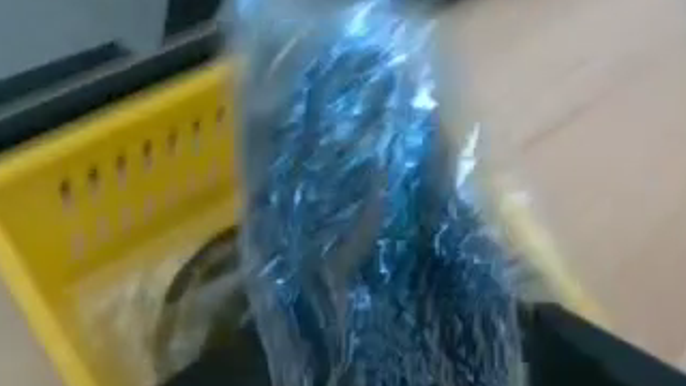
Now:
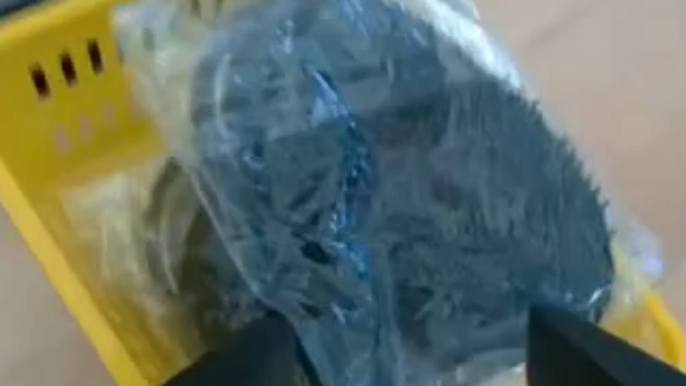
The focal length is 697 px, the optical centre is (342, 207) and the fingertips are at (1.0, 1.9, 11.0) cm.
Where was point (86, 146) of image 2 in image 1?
[104, 248]
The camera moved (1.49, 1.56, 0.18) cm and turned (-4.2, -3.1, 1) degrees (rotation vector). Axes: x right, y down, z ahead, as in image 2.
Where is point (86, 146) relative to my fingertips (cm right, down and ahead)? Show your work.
Same point in image 1: (104, 248)
Lens distortion: small
Without the rotation = (104, 248) rotated by (4.2, 3.1, -1) degrees = (146, 200)
Shift in x = 146 - 86 = 60 px
Pixels from centre = 146 - 342 = -196 px
Depth = (focal length * move right - pixels from centre * move ahead) / shift = (697 * 1.49 - (-196) * 0.18) / 60 = (1038.53 - (-35.28)) / 60 = 1073.81 / 60 = 17.9 cm
Right of the camera = (x - centre x) * depth / focal length = (86 - 342) * 17.9 / 697 = -6.6 cm
Down from the camera = (y - centre y) * depth / focal length = (146 - 207) * 17.9 / 697 = -1.6 cm
Offset = (right, down, depth) - fingertips = (-6.6, -1.6, 17.9) - (1.0, 1.9, 11.0) = (-7.6, -3.5, 6.9) cm
Between the fingers? no
